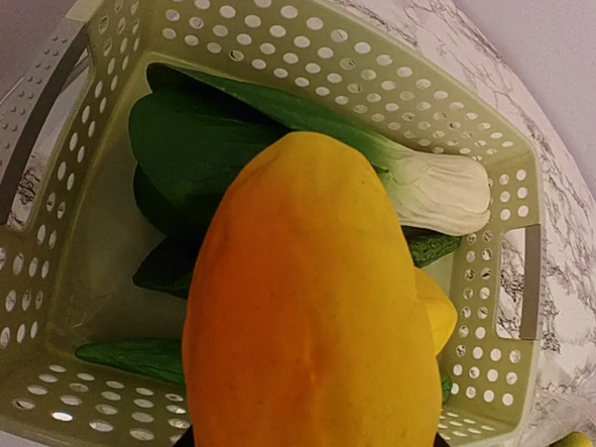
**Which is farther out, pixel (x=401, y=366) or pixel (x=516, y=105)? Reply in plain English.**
As for pixel (x=401, y=366) and pixel (x=516, y=105), the farther away is pixel (x=516, y=105).

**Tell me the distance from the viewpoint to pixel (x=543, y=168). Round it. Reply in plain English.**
From the lens, pixel (x=543, y=168) is about 37 centimeters away.

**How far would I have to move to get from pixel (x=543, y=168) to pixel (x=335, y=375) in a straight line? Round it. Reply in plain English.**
As the crow flies, pixel (x=543, y=168) to pixel (x=335, y=375) is 46 centimeters.

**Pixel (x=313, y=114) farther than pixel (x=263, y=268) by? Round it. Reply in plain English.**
Relative to the camera, pixel (x=313, y=114) is deeper than pixel (x=263, y=268) by 8 centimeters.

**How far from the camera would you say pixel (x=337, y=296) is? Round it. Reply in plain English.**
In this image, the depth of pixel (x=337, y=296) is roughly 7 centimeters.

